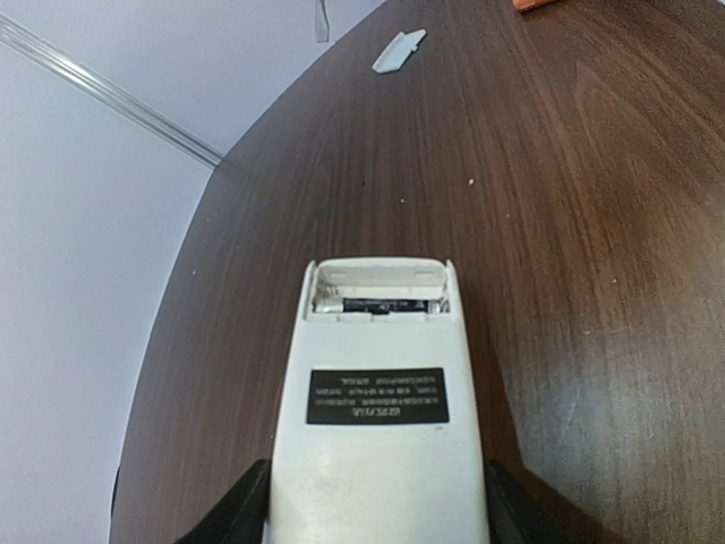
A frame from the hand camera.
### What's the distance to the dark battery at (380, 304) from the camera position?
A. 22.7 cm
B. 12.6 cm
B

### What's the depth to the spot at pixel (425, 107)?
A. 12.0 cm
B. 76.7 cm
C. 22.3 cm
D. 41.3 cm
C

### Estimate how far the spot at pixel (425, 107) lies from the spot at pixel (429, 479) in the physical scene.
A. 21.3 cm
B. 11.8 cm
C. 6.6 cm
D. 3.7 cm
A

